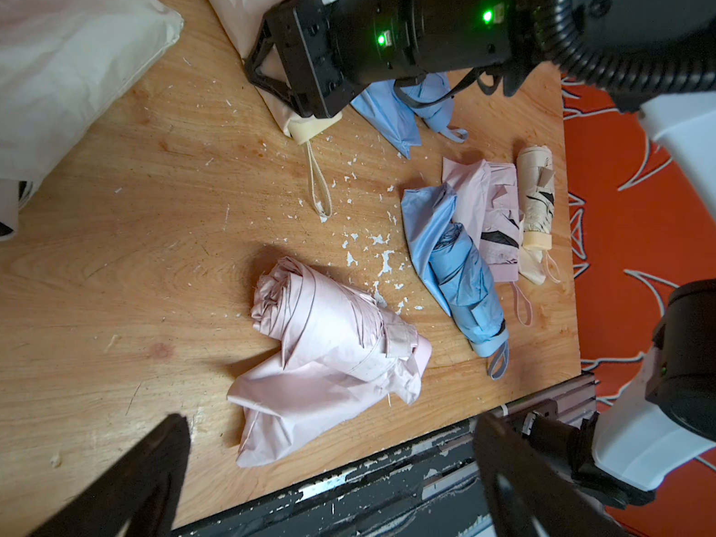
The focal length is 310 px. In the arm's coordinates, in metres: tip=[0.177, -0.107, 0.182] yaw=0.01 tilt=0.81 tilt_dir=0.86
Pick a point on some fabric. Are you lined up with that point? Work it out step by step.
Fabric: at (451, 268)
Where the gripper would land if lowered vertically: (205, 346)
Offset right in the picture ≈ 0.256 m
Offset up in the picture ≈ 0.062 m
Picture right, in the arm's axes = (cos(yaw), sin(yaw)) = (cos(0.01), sin(0.01)) = (1.000, 0.010)
Picture up, in the arm's axes = (-sin(yaw), cos(yaw)) = (-0.010, 1.000)
Move = offset right × picture right + offset up × picture up = 0.256 × (1.000, 0.010) + 0.062 × (-0.010, 1.000) = (0.255, 0.065) m
Goal = tip + move = (0.177, -0.107) + (0.255, 0.065) = (0.432, -0.042) m
Length of the move = √(0.255² + 0.065²) = 0.263 m
Lined up (within 0.02 m)? 0.263 ≥ 0.02, so no
